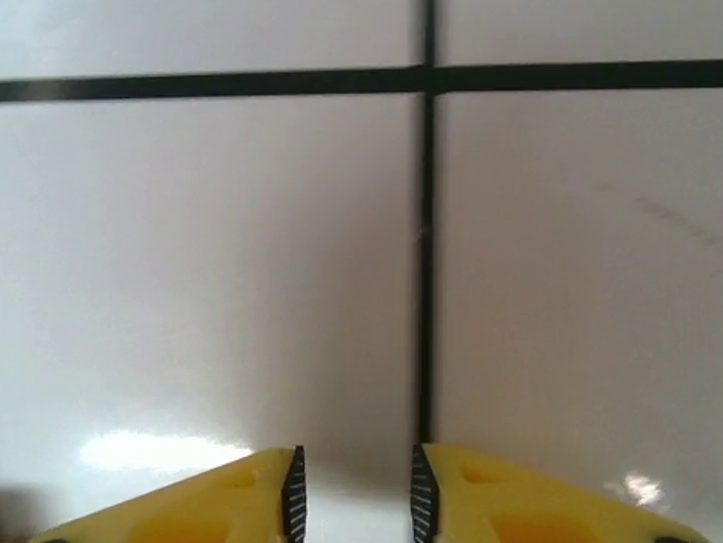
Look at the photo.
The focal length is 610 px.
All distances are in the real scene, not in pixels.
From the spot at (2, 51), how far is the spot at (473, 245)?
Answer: around 8.4 cm
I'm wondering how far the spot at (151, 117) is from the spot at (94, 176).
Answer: around 1.4 cm
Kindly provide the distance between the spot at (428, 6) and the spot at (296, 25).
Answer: around 2.0 cm
